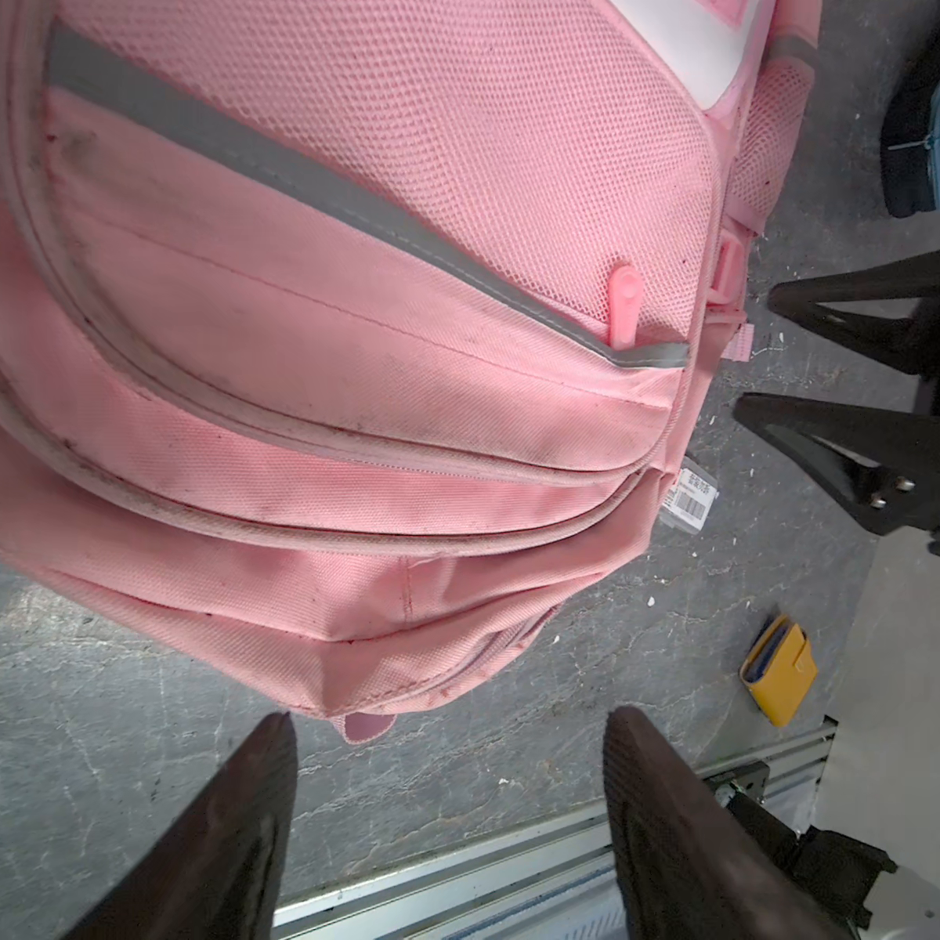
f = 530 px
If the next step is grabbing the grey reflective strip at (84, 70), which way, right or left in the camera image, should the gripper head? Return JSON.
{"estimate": "left"}

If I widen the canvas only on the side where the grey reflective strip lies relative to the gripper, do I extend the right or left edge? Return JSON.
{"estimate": "left"}

